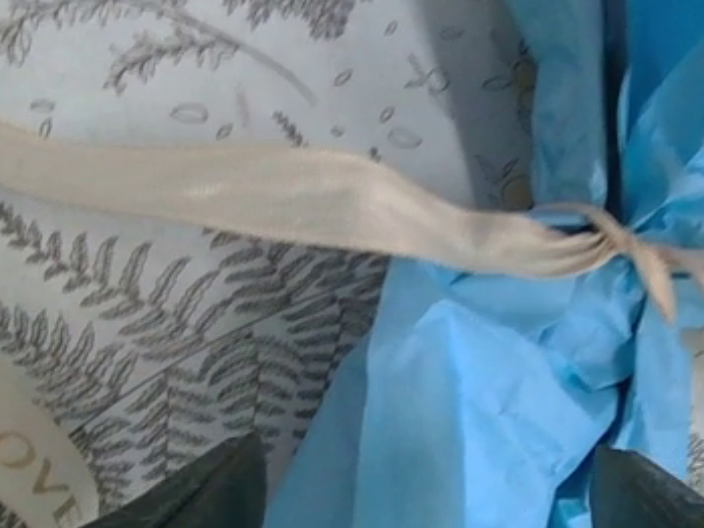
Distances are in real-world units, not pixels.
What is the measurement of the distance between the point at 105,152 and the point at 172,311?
0.135ft

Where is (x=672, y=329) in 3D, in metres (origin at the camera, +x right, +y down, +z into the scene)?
(0.083, 0.017, 0.217)

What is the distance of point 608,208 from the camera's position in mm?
221

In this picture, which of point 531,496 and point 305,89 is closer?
point 531,496

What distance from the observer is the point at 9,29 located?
20.9 centimetres

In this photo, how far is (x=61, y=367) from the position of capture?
207mm

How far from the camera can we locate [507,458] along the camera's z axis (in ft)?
0.61

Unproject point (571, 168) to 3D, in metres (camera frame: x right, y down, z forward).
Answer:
(0.057, -0.024, 0.223)

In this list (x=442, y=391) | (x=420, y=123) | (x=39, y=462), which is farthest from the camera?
(x=420, y=123)

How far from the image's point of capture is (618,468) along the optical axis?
0.13 meters

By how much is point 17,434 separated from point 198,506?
10.7cm

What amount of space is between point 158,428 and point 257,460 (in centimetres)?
7.5

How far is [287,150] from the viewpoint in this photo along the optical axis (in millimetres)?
191

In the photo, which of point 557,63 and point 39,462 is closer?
point 39,462

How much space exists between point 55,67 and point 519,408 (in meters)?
0.13

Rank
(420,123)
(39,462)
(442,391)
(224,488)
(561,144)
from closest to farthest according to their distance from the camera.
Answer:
(224,488) → (442,391) → (39,462) → (561,144) → (420,123)

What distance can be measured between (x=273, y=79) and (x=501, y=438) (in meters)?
0.11

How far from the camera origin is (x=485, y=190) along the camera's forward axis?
0.26 m

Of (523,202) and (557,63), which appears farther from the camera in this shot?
(523,202)

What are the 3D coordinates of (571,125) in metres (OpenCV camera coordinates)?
(0.057, -0.035, 0.224)

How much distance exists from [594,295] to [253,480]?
109mm

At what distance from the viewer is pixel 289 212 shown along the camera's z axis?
0.19 metres

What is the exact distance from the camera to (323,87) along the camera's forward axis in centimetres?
23.9
